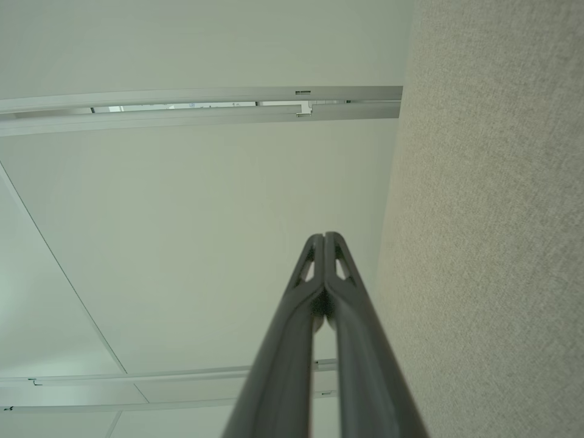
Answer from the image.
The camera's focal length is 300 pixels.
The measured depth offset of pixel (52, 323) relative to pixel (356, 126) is 27.5 centimetres.
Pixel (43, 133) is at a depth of 65.2 centimetres.
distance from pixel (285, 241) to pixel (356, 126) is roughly 34.8 centimetres
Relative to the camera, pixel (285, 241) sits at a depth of 80.4 centimetres.
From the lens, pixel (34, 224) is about 75.4 centimetres away.
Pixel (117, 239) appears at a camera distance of 78.4 centimetres.
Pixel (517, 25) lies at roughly 15.9 centimetres from the camera.
